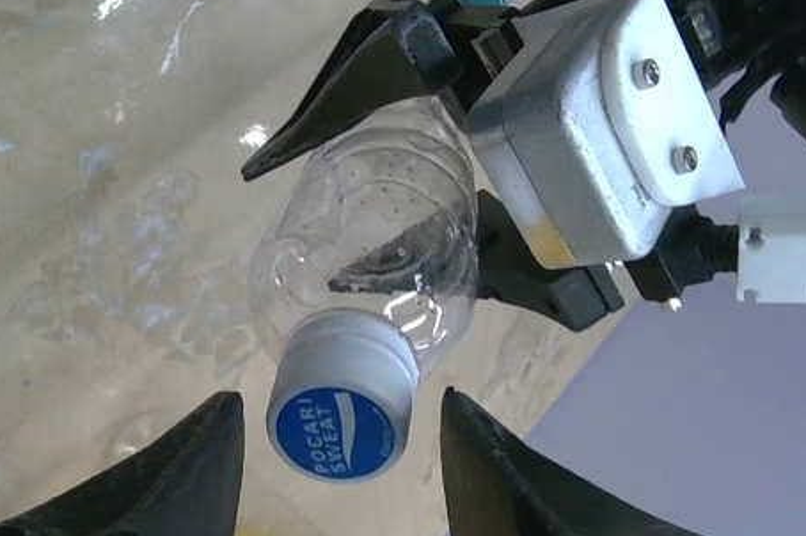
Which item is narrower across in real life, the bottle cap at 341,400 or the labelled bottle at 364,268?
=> The bottle cap
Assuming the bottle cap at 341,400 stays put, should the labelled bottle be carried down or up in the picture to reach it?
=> Down
